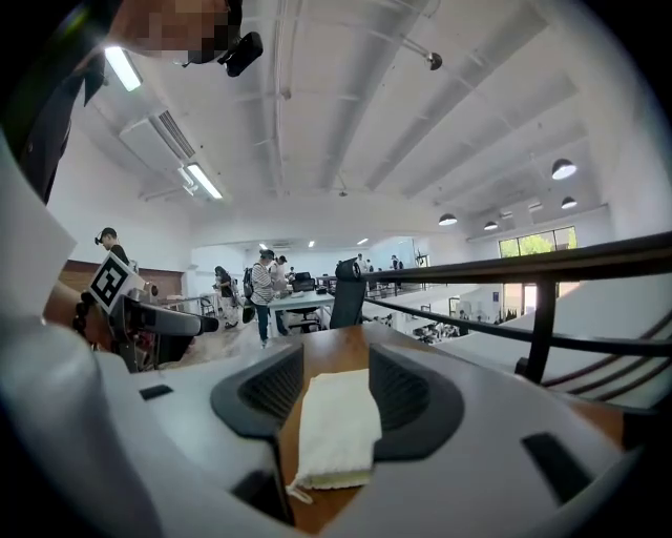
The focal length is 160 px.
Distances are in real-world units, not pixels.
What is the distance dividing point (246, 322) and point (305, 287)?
134.9 centimetres

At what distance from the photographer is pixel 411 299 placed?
490.7 cm

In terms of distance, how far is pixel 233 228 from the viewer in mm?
3575

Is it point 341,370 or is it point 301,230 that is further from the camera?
point 301,230

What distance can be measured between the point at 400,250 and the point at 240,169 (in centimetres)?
513.0

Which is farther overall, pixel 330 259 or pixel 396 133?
pixel 330 259

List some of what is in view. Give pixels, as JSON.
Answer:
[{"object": "bag", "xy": [338, 426]}]

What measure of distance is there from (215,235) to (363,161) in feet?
13.577

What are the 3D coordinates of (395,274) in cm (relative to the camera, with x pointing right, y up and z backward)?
(34.1, -5.6, -88.6)

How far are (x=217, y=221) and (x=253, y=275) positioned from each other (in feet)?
9.095

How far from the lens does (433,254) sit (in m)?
4.798

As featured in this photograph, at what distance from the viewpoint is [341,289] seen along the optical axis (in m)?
1.263

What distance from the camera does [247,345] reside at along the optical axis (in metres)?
2.142

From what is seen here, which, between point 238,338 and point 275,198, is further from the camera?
point 275,198

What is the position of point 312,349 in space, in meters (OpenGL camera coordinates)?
(-0.099, -0.336, -0.579)

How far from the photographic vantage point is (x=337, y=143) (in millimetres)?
2661

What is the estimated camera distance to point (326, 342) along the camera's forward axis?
2.110 ft

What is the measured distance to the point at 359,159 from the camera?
321.3 cm
